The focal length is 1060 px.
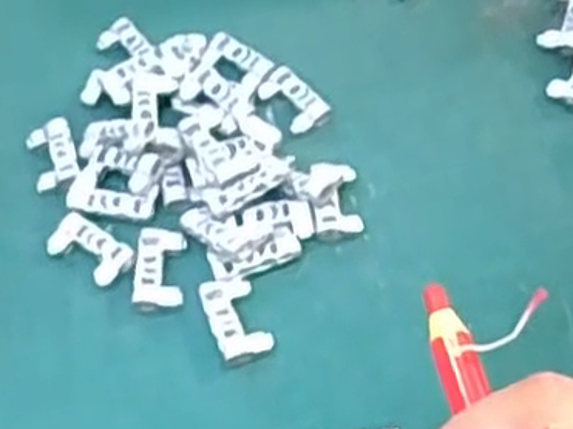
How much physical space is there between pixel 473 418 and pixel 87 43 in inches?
11.30

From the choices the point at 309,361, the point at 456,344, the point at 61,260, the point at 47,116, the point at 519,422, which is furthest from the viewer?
the point at 47,116

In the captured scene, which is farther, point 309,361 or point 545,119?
point 545,119

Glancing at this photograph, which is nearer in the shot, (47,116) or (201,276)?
(201,276)

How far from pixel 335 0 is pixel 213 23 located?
51 millimetres

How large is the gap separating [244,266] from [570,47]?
0.155 m

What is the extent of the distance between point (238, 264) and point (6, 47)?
15.2cm

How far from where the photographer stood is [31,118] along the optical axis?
0.411 meters

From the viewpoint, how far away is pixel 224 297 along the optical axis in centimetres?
35.0

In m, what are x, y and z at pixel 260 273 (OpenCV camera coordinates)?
(-0.009, 0.020, 0.357)

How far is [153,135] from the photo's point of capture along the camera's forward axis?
38.8 centimetres

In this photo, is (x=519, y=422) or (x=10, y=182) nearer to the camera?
(x=519, y=422)

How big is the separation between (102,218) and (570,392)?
21.8 centimetres

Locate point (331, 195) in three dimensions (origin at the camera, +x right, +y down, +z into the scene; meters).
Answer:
(0.016, -0.007, 0.367)

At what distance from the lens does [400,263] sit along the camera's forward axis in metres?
0.356

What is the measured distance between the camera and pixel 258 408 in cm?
32.9

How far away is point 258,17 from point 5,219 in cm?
13.2

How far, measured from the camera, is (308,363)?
335 millimetres

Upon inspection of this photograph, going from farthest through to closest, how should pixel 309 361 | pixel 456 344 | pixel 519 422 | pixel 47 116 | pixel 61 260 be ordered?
pixel 47 116 > pixel 61 260 > pixel 309 361 > pixel 456 344 > pixel 519 422

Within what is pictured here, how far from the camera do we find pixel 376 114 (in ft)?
1.309

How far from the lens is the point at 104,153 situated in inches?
15.29

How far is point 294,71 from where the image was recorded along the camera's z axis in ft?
1.350

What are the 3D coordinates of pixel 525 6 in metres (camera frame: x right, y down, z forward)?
(0.098, -0.085, 0.429)
